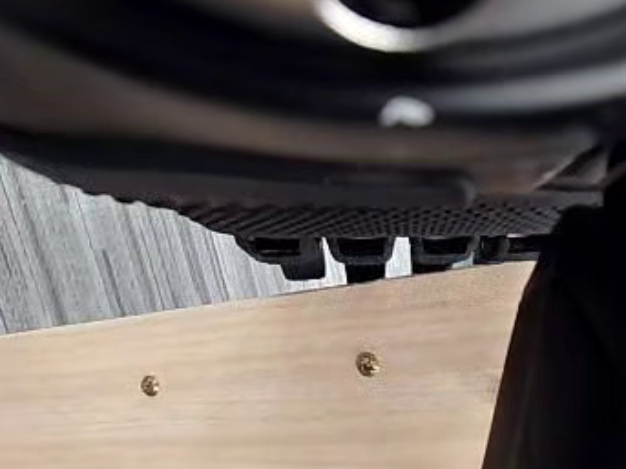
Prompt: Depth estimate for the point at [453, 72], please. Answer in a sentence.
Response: The camera sees the point at [453, 72] at a depth of 4.4 centimeters.

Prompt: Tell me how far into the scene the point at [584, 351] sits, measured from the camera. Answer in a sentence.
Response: As far as I can tell, the point at [584, 351] is 4.9 centimeters from the camera.

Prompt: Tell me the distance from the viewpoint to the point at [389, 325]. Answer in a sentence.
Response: The distance from the camera to the point at [389, 325] is 15.1 centimeters.

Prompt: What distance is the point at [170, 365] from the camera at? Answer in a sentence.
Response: From the lens, the point at [170, 365] is about 19.6 centimeters away.

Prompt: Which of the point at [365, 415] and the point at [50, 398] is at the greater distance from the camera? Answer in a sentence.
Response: Between the point at [365, 415] and the point at [50, 398], the greater distance from the camera belongs to the point at [50, 398].

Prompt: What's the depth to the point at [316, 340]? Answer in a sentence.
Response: The distance from the camera to the point at [316, 340] is 16.4 centimeters.

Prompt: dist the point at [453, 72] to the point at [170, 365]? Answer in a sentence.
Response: distance from the point at [453, 72] to the point at [170, 365] is roughly 17.3 centimeters

